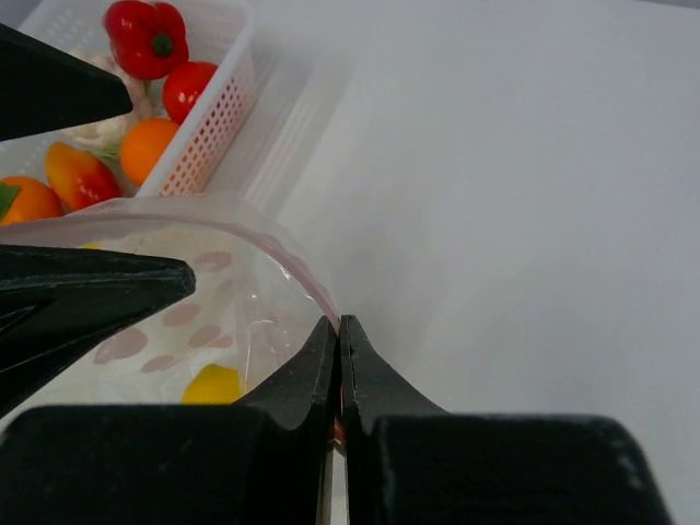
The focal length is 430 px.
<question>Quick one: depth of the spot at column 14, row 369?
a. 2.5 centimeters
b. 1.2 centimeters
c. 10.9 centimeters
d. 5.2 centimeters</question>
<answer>c</answer>
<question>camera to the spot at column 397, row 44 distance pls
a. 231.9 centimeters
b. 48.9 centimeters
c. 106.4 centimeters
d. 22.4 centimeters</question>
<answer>b</answer>
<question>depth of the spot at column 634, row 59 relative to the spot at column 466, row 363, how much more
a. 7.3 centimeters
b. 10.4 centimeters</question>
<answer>a</answer>
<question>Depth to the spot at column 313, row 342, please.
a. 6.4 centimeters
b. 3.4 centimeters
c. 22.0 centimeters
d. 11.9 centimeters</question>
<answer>d</answer>
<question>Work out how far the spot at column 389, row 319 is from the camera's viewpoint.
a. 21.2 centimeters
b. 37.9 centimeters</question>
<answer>b</answer>
